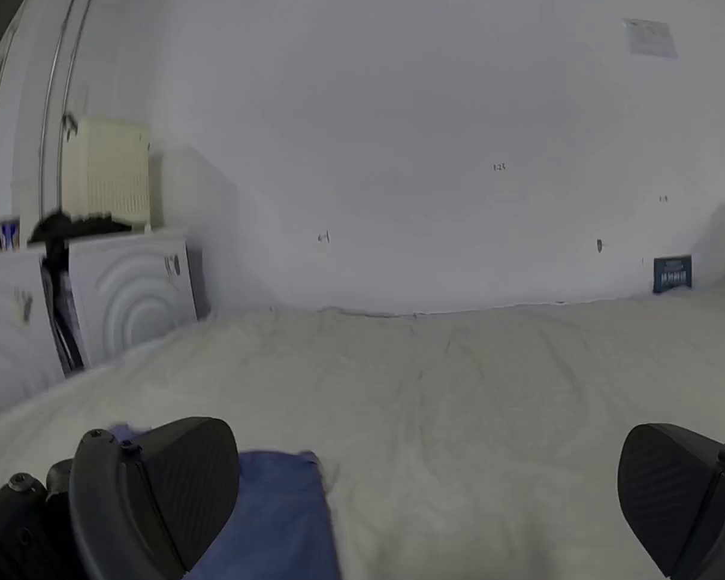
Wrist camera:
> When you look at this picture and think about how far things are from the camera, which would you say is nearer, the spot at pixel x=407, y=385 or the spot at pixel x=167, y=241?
The spot at pixel x=407, y=385
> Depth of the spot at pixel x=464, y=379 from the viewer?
58.6 centimeters
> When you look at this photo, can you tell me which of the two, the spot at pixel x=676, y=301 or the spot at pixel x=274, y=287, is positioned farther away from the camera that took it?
The spot at pixel x=274, y=287
